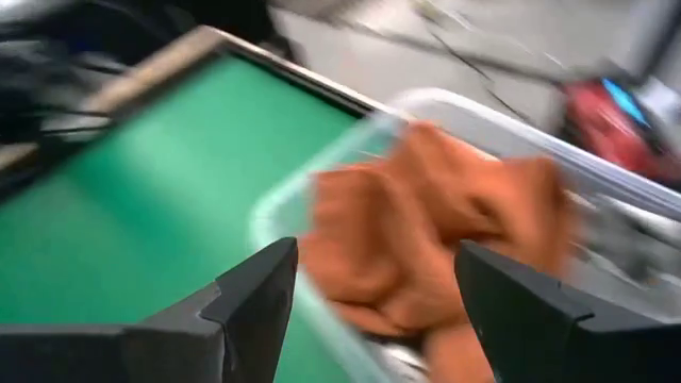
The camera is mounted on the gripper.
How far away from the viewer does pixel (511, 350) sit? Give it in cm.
Roughly 7.8 cm
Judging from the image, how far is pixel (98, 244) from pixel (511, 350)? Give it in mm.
Roughly 541 mm
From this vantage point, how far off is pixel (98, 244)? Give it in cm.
Roughly 46.9 cm
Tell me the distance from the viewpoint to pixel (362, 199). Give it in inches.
Roughly 7.5 in
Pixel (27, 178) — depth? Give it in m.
Roughly 0.598 m
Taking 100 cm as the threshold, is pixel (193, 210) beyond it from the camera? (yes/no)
No
